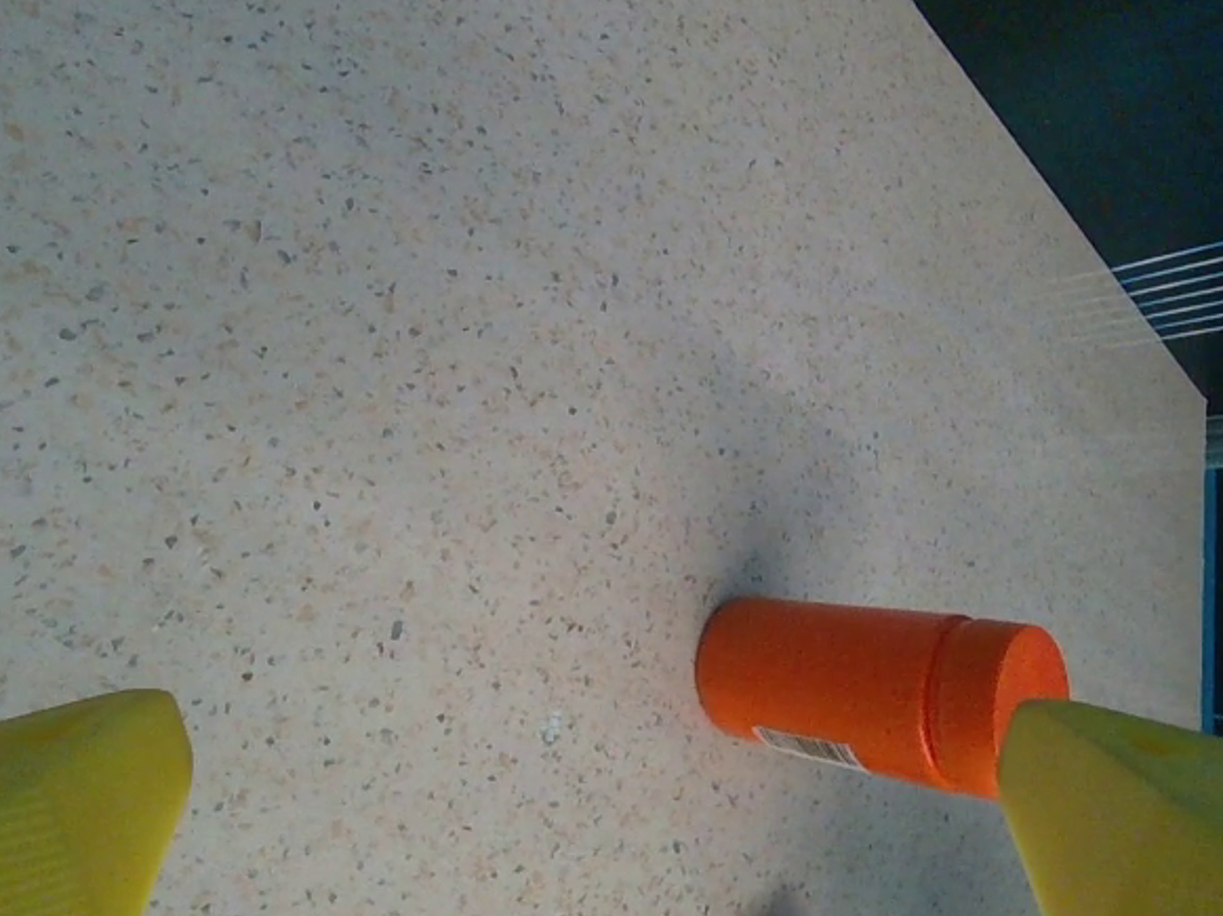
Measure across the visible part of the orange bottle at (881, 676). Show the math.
Actual size ≈ 5.0 cm
Opposite edges: (869, 771), (891, 609)
Size in pixels = √((891 − 869)² + (771 − 609)²) = 163 px
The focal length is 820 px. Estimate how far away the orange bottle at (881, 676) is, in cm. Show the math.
Distance = focal length × actual size / size in pixels = 820 × 5.0 / 163 = 25.2 cm
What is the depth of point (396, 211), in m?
0.240
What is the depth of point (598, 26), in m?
0.299
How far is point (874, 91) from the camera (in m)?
0.419
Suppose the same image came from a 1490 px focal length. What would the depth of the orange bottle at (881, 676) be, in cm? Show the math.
Distance = focal length × actual size / size in pixels = 1490 × 5.0 / 163 = 45.7 cm
